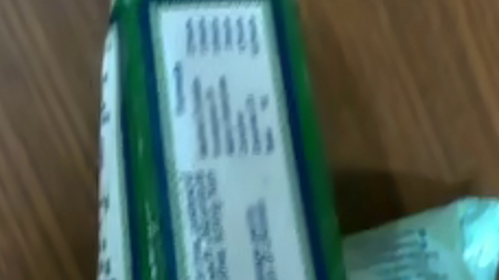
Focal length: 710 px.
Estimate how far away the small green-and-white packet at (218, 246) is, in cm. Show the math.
Physical span ≈ 3.3 cm
Endpoints: (98, 264), (336, 229)
Apparent span = √((336 − 98)² + (264 − 229)²) = 241 px
Distance from the camera = focal length × physical span / apparent span = 710 × 3.3 / 241 = 9.7 cm
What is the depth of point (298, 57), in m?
0.104
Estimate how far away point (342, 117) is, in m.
0.146
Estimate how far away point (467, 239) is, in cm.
14.1
